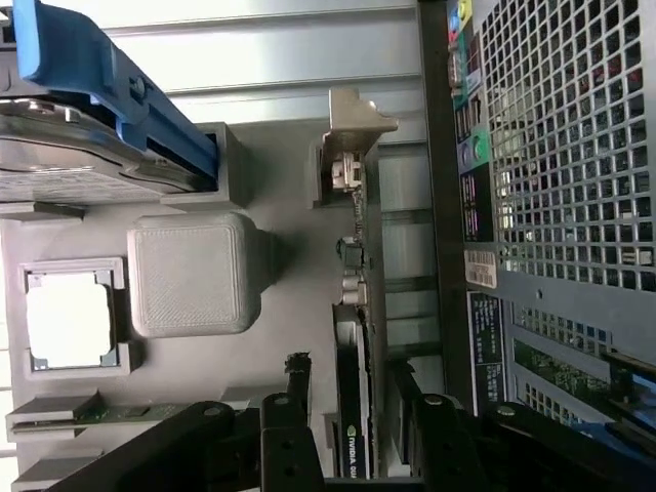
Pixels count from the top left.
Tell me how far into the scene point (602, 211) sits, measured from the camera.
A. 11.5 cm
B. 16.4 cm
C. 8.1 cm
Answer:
A. 11.5 cm
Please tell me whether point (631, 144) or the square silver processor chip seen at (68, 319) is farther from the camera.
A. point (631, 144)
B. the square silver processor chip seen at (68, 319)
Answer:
B. the square silver processor chip seen at (68, 319)
